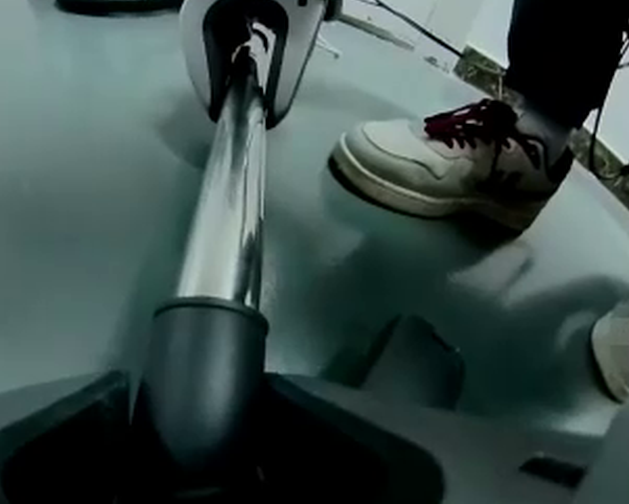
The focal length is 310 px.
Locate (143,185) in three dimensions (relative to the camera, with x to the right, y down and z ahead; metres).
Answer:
(-0.124, -0.050, 0.206)

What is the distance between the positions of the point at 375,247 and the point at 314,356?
0.378 ft

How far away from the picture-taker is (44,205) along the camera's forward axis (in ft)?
0.520

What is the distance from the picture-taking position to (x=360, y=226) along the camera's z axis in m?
0.281

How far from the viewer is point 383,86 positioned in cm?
55.9

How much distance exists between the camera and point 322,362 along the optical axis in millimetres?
191

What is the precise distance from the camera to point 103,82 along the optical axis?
0.865 feet

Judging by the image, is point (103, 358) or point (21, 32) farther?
point (21, 32)

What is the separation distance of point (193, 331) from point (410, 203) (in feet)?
0.874

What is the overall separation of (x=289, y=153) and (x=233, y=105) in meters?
0.146

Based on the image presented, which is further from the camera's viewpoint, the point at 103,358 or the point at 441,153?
the point at 441,153

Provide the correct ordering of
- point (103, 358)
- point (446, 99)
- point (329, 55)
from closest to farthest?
point (103, 358) → point (329, 55) → point (446, 99)

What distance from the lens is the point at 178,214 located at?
0.672ft

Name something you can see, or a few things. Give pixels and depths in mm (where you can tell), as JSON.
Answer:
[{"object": "grey collar", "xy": [197, 377], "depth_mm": 84}, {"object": "wand", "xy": [233, 189]}]

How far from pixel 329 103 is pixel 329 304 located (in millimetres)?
310

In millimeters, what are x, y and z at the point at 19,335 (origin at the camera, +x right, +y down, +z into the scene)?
(-147, 50, 114)

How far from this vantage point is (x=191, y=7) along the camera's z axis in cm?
17.8

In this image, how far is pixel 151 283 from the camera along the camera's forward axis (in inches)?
6.60
